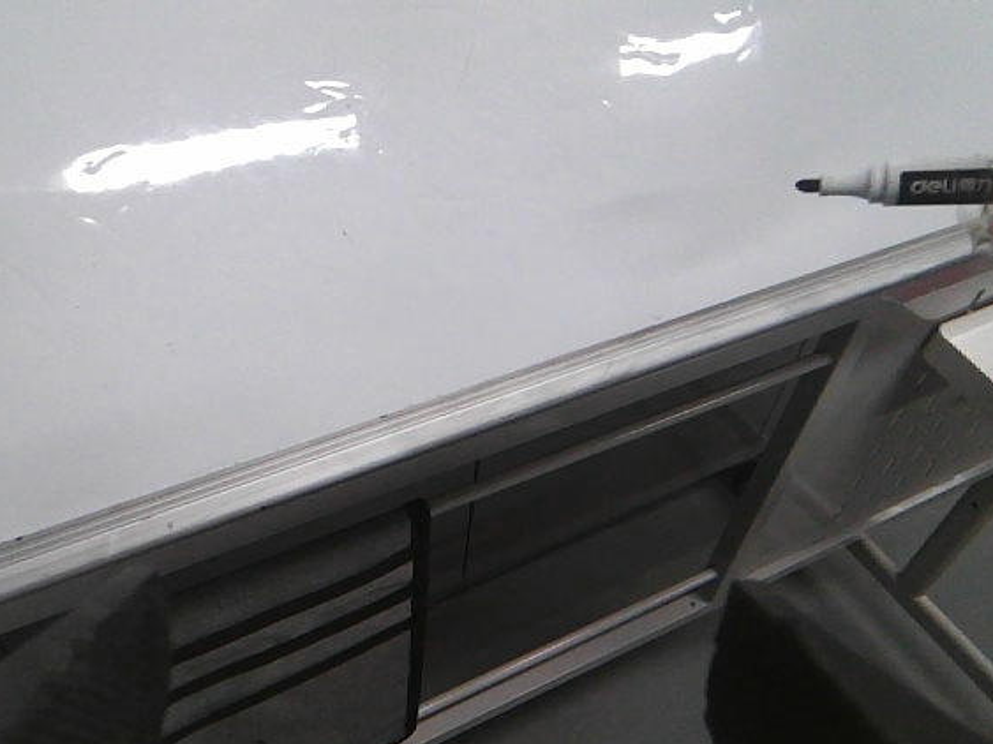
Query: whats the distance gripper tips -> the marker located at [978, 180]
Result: About 0.241 meters.
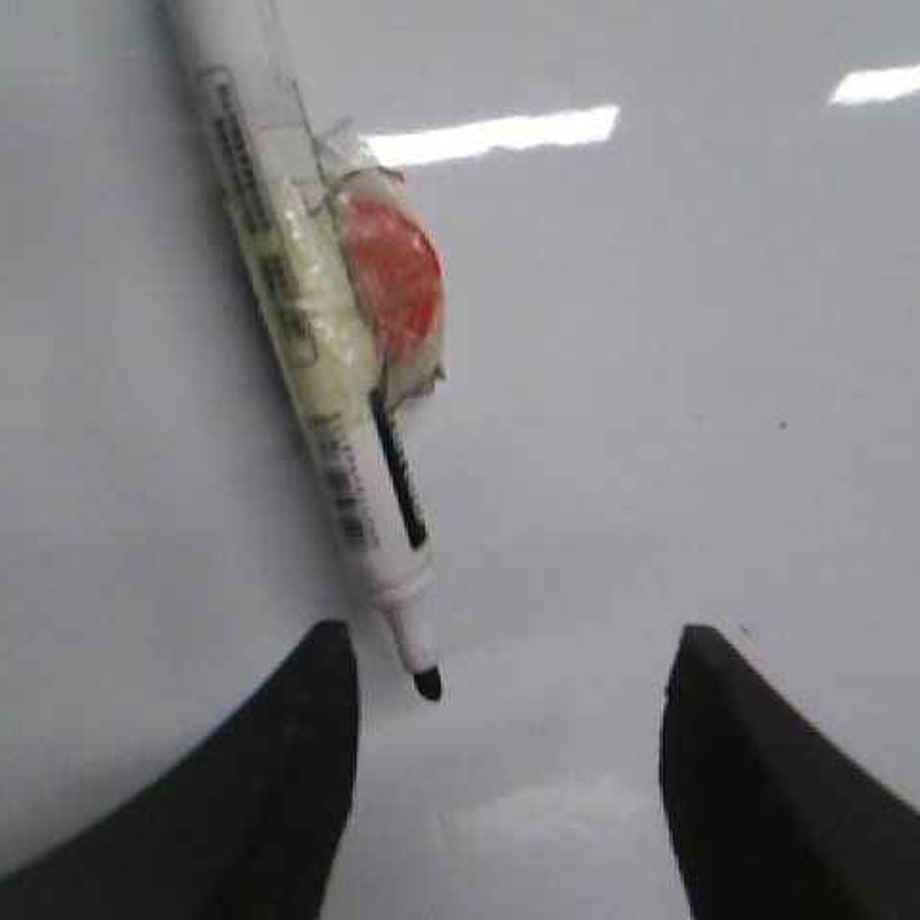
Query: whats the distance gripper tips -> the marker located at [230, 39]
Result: About 0.105 meters.
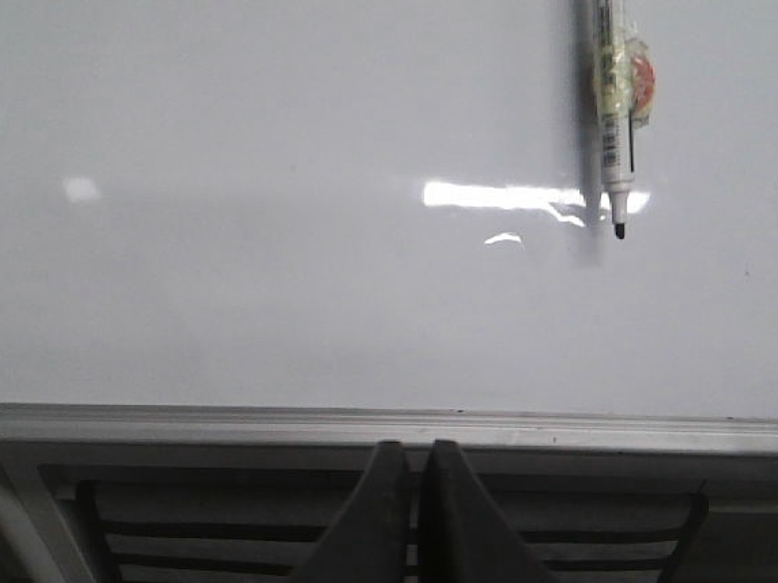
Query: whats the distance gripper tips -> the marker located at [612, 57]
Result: About 0.244 meters.
